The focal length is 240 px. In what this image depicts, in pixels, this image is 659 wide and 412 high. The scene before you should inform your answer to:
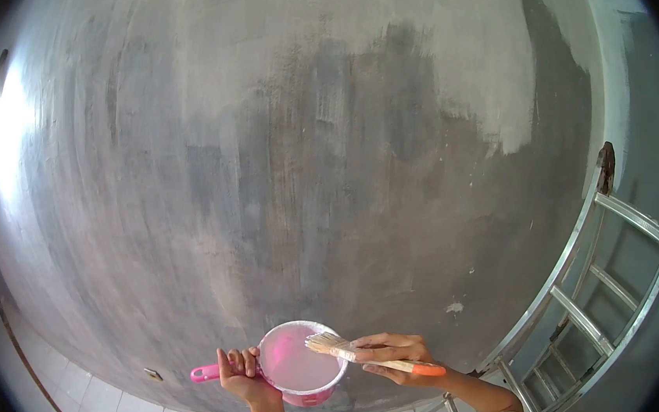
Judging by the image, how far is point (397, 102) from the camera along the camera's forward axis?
420 millimetres

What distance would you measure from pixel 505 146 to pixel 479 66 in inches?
8.48

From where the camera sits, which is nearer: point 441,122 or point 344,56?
point 344,56

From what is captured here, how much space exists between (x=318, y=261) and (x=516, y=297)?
89.3 cm

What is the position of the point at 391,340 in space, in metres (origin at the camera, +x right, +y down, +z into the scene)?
(0.081, 0.176, 0.273)

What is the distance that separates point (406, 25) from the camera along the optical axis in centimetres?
35.6

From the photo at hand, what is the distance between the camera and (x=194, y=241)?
47.4cm

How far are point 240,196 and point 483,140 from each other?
554 mm

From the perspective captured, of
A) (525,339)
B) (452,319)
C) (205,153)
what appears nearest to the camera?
(205,153)

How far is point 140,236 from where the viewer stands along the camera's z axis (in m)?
0.447

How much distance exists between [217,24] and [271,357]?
0.620m

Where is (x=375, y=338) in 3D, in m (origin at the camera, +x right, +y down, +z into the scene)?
(0.060, 0.174, 0.278)

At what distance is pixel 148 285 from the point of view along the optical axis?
0.495m

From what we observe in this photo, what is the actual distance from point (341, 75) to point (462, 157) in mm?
319

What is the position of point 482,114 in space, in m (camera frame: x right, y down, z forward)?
(0.350, -0.210, 0.443)

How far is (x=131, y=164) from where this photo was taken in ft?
1.266

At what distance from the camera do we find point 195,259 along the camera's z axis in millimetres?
490

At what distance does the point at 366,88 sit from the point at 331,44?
0.107 meters

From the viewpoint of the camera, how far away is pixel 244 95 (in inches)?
14.94

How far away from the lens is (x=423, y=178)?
49.0 centimetres

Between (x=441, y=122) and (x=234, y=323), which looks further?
(x=234, y=323)

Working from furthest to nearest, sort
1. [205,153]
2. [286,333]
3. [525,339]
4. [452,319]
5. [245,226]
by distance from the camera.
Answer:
[525,339] → [452,319] → [245,226] → [205,153] → [286,333]

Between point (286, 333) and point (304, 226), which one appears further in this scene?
point (304, 226)
